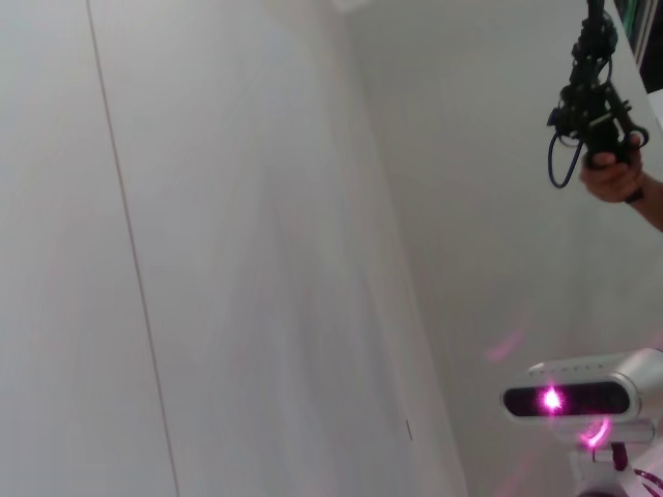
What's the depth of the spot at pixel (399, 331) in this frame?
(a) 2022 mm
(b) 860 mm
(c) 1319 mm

(c) 1319 mm

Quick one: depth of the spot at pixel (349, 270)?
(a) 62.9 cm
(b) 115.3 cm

(b) 115.3 cm

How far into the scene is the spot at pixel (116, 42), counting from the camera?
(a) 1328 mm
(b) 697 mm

(b) 697 mm

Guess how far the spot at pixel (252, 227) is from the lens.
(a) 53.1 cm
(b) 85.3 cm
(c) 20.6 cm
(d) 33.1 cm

(b) 85.3 cm

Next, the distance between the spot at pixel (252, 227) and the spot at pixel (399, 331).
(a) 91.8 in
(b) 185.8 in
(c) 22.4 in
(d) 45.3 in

(c) 22.4 in

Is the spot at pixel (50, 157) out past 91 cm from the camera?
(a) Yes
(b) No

(b) No

